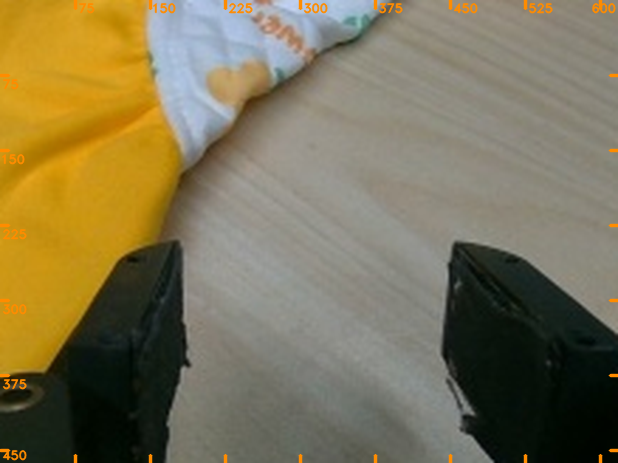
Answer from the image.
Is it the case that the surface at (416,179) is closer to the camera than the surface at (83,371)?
no
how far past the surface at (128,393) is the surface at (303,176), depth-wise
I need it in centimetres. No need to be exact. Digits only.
9
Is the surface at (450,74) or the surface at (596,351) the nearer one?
surface at (596,351)
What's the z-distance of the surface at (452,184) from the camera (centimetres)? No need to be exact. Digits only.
16
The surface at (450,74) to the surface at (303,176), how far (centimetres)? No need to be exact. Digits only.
6
